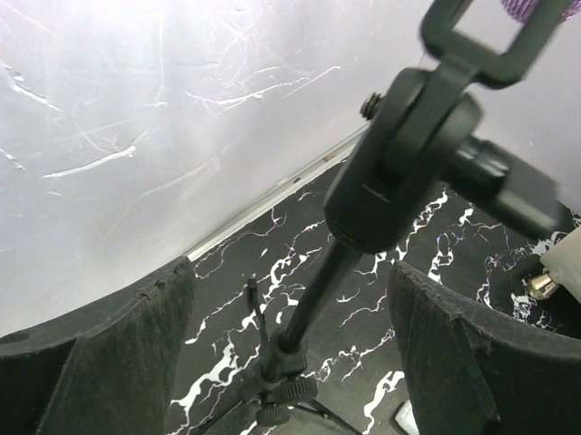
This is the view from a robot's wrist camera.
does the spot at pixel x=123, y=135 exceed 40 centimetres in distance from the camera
nope
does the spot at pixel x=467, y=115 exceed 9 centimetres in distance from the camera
nope
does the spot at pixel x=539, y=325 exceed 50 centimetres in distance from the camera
nope
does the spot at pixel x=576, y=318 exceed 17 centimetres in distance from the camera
yep
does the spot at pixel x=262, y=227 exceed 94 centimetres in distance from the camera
nope
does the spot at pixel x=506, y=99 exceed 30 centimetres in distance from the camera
yep
